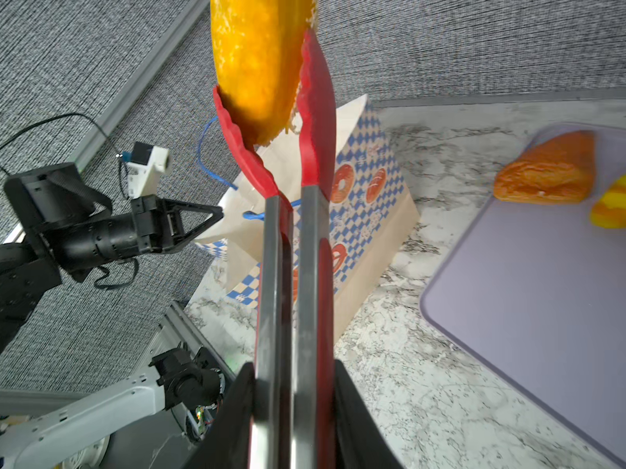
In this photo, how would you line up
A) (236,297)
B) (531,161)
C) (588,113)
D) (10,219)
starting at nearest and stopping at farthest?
(236,297), (531,161), (588,113), (10,219)

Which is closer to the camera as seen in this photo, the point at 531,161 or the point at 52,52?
the point at 531,161

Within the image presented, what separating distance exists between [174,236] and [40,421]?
0.319m

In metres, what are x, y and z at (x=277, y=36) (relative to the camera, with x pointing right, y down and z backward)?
(-0.015, -0.074, -0.102)

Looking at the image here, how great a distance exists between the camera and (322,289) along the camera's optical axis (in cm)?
8.7

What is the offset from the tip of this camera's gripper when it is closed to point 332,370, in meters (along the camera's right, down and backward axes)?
(0.012, -0.010, 0.015)

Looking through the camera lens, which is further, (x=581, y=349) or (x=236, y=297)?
(x=581, y=349)

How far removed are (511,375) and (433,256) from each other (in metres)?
0.181

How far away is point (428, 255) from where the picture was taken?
48.1cm

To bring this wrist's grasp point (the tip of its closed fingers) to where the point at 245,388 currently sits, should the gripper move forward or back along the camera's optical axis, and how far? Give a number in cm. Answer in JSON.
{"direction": "back", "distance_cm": 1.8}

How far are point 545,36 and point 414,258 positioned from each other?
406 mm

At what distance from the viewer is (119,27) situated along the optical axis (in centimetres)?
54.2

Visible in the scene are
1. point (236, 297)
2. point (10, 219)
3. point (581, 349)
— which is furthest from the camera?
point (10, 219)

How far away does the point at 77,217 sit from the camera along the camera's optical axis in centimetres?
30.2

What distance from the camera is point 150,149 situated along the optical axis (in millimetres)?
353

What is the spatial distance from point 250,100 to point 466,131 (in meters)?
0.574

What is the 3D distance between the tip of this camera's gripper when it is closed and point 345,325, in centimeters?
41.1

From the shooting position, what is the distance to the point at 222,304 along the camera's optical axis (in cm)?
68.1

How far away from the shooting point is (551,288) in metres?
0.382

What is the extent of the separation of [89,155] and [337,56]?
25.63 inches

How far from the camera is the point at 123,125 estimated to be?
0.594 meters

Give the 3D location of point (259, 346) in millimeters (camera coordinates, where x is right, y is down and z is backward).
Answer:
(-17, 33, -84)

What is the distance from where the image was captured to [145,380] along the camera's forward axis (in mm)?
444

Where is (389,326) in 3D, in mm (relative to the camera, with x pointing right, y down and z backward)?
(127, 146, -461)

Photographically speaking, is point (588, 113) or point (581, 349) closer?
point (581, 349)

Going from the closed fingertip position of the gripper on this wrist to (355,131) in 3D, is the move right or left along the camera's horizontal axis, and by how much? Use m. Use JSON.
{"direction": "right", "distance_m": 0.055}

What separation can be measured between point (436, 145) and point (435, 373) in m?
0.411
